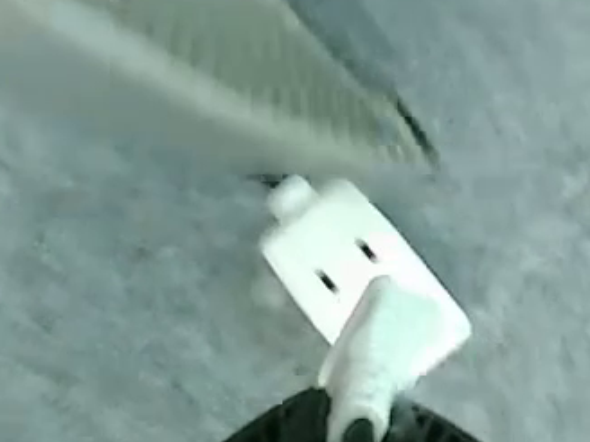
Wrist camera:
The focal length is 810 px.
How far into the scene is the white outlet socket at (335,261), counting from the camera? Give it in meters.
0.192
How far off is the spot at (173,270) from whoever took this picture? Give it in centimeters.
21.1
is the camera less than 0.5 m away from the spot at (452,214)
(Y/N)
Y.
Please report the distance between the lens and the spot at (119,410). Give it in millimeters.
210
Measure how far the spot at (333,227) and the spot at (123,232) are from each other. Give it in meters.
0.055
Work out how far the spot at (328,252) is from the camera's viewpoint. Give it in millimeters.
193
